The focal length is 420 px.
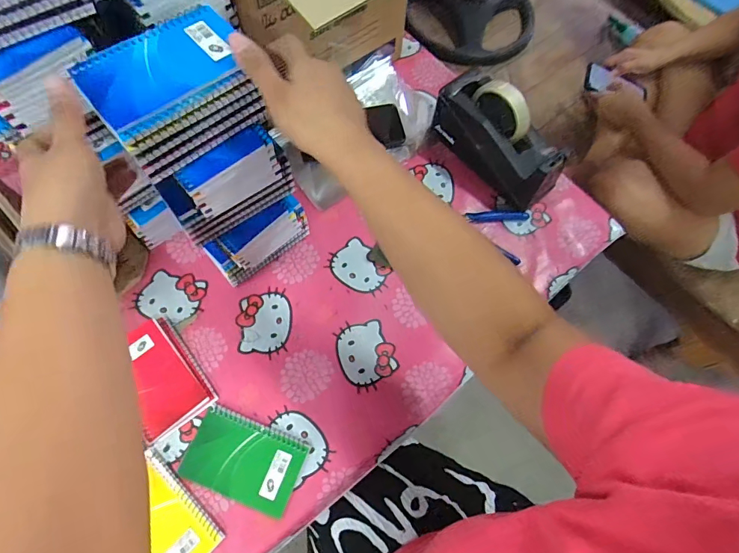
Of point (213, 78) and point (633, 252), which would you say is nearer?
point (213, 78)

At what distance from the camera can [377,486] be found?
1.747 ft

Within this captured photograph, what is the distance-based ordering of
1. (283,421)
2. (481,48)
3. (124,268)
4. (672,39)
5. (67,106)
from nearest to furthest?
(67,106) → (283,421) → (124,268) → (672,39) → (481,48)

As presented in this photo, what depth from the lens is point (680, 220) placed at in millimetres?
823

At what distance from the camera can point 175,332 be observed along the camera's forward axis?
0.545m

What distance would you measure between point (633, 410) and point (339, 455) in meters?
0.347

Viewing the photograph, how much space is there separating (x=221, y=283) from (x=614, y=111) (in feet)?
2.742

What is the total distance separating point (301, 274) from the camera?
1.928 ft

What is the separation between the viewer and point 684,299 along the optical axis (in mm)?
1005

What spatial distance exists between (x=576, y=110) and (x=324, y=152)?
40.35 inches

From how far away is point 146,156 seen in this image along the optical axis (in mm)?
343

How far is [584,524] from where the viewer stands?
22.8cm

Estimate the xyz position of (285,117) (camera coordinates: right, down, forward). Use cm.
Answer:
(-6.8, -12.8, 34.0)

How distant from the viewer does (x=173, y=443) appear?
0.499 m

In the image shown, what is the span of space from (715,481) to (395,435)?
0.362m

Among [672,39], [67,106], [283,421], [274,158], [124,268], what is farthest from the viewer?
[672,39]

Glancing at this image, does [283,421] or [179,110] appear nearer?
[179,110]

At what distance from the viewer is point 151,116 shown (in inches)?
12.80

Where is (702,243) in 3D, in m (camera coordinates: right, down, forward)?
(0.699, -0.070, 0.884)

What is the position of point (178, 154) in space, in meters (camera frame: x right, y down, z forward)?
(-0.163, -0.105, 0.360)

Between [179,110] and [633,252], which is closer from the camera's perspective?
[179,110]

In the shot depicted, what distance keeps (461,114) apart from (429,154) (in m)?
0.079

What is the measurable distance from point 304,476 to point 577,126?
110.7 centimetres
